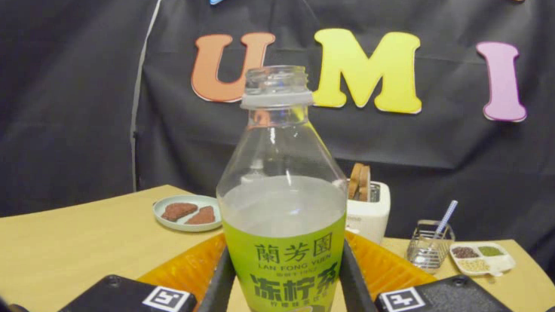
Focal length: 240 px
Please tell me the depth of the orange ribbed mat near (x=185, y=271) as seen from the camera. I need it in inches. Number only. 3.8
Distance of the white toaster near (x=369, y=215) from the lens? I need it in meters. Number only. 0.325
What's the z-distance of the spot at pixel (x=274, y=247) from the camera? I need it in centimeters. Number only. 9.6
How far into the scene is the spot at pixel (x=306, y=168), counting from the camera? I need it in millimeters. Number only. 101
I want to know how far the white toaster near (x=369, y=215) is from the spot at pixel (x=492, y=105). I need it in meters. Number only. 0.543
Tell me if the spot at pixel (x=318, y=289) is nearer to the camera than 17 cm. yes
